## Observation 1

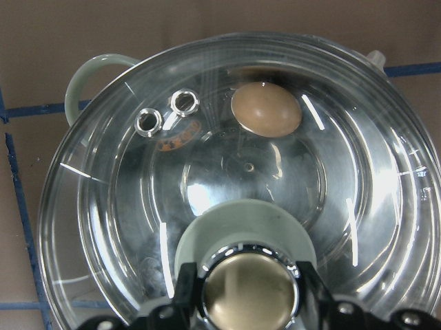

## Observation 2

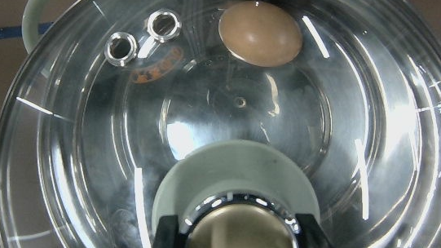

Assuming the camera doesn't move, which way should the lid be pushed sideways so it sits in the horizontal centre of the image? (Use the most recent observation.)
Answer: right
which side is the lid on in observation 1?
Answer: left
